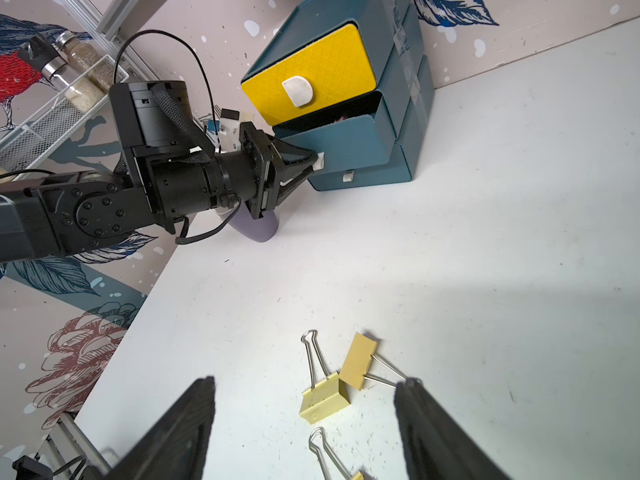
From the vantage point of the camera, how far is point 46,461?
0.485 meters

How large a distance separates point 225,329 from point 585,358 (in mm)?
434

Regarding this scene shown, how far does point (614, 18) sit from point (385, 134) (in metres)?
0.407

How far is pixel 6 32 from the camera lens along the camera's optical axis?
0.500 meters

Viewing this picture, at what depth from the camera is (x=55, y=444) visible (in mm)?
501

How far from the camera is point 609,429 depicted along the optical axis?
0.678 ft

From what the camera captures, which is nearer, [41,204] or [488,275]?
[41,204]

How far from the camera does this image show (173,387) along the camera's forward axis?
1.416ft

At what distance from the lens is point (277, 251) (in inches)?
19.37

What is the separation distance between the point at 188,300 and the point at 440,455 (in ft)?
1.873

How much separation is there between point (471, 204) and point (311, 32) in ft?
0.916

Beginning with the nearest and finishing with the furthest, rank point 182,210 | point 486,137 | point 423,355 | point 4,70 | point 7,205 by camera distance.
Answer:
point 7,205, point 182,210, point 423,355, point 486,137, point 4,70

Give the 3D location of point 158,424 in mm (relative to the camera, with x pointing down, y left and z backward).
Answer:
(46, 43, -69)

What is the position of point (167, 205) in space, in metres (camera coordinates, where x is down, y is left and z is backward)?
(-0.031, 0.147, -0.250)

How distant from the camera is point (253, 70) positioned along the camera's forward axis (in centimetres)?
37.2

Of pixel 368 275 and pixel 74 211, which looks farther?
pixel 368 275

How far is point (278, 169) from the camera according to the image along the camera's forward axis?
29.9 centimetres
